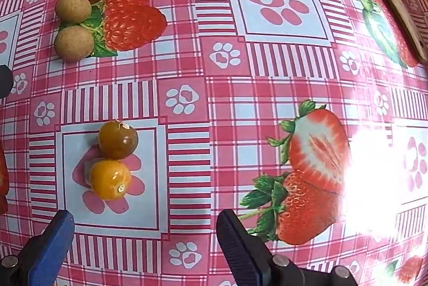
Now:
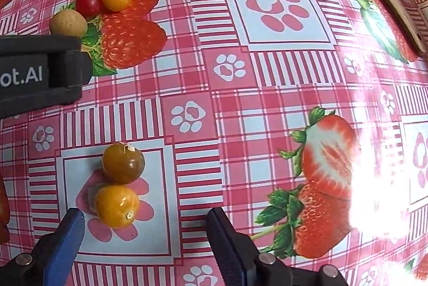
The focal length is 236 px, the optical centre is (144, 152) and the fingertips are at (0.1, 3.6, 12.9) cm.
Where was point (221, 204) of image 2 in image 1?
[209, 184]
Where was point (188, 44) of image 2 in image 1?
[187, 31]
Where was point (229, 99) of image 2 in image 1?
[222, 85]
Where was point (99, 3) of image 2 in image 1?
out of view
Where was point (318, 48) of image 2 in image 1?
[315, 44]
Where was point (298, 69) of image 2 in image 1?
[292, 62]
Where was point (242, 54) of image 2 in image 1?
[238, 44]
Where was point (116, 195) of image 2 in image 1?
[110, 169]
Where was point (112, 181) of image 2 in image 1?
[107, 156]
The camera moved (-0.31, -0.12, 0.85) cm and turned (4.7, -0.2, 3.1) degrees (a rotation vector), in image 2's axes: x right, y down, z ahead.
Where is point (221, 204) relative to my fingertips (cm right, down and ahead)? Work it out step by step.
Same point in image 1: (209, 184)
Lens distortion: small
Without the rotation = (209, 184) rotated by (-4.7, 0.2, -3.1) degrees = (213, 200)
Shift in x = 213 - 221 = -8 px, too small to triangulate
Depth by eye ≈ 12.3 cm
Right of the camera ≈ 4.3 cm
Down from the camera ≈ 2.8 cm
Offset = (right, down, depth) - fingertips = (4.3, 2.8, 12.3) - (0.1, 3.6, 12.9) = (4.2, -0.8, -0.6) cm
Between the fingers? maybe
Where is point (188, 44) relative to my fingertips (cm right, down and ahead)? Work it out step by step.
Same point in image 1: (187, 31)
Lens distortion: too large to triangulate
Depth by eye ≈ 13.6 cm
Right of the camera ≈ 2.8 cm
Down from the camera ≈ -6.8 cm
Offset = (right, down, depth) - fingertips = (2.8, -6.8, 13.6) - (0.1, 3.6, 12.9) = (2.7, -10.4, 0.7) cm
Between the fingers? no
